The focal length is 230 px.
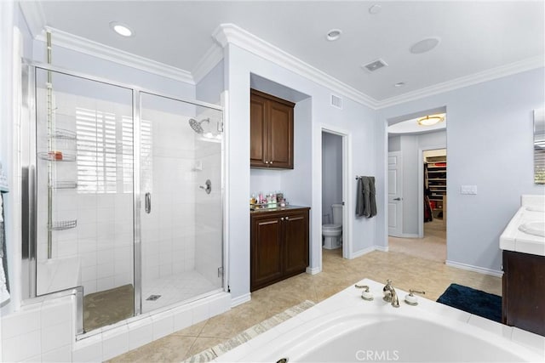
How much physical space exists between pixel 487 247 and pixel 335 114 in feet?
8.75

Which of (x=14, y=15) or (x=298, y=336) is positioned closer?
(x=298, y=336)

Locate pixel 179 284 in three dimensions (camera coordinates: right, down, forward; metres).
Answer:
(-0.99, 1.09, 2.42)

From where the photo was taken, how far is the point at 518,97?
282 centimetres

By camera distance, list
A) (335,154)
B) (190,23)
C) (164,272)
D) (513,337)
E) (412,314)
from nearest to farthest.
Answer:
(513,337), (412,314), (190,23), (164,272), (335,154)

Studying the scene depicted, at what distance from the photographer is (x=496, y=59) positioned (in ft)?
8.84

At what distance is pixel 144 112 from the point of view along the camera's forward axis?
2170 millimetres

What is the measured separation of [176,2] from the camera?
72.4 inches

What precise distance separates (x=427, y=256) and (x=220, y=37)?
4240 mm

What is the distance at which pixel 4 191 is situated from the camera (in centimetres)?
115

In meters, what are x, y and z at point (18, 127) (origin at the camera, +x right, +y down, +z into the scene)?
(-1.58, -0.33, 1.42)

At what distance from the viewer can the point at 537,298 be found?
3.47 feet

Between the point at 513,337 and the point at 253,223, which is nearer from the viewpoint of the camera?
the point at 513,337

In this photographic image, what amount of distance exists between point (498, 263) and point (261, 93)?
3.67m

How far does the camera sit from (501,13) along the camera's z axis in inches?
77.0

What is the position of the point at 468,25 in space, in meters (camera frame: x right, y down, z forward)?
(1.81, -1.44, 2.10)

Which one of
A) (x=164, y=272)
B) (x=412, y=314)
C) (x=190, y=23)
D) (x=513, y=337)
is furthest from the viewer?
(x=164, y=272)

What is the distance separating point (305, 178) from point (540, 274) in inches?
89.1

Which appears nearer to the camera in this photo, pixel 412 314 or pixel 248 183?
pixel 412 314

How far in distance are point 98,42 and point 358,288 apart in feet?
10.9

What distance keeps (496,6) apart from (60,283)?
13.2 feet

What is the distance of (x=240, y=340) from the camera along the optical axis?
1.40m

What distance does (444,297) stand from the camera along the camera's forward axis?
2338 mm
